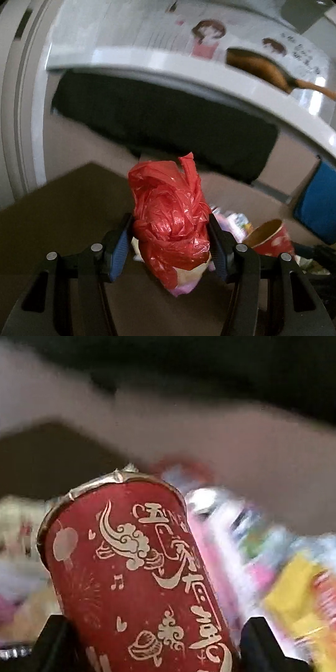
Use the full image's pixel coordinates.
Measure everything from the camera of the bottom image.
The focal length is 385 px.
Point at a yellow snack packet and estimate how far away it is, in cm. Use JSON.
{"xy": [332, 620], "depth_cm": 22.6}
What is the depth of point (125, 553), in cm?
11.6
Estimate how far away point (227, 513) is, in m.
0.24
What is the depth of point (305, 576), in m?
0.23
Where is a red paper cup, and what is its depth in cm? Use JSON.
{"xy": [147, 601], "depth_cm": 11.0}
